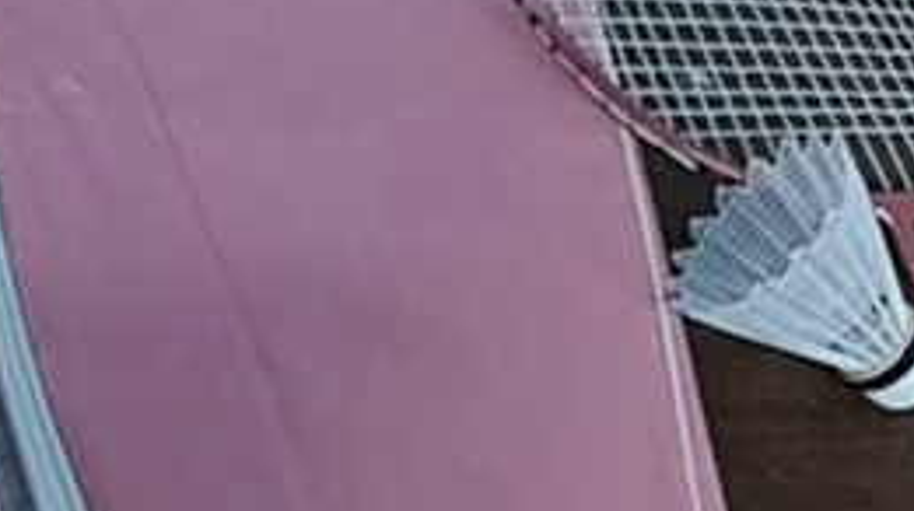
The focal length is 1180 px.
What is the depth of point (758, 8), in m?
0.39
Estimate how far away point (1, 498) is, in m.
0.26
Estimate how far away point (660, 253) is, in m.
0.33
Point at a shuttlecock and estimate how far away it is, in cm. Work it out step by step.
Position in the image: (786, 267)
Endpoints: (727, 331), (886, 259)
Size in pixels = sqrt((886 - 727)^2 + (331 - 259)^2) = 175 px
Physical size ≈ 4.6 cm
Depth = focal length * physical size / size in pixels = 1180 * 4.6 / 175 = 31.0 cm
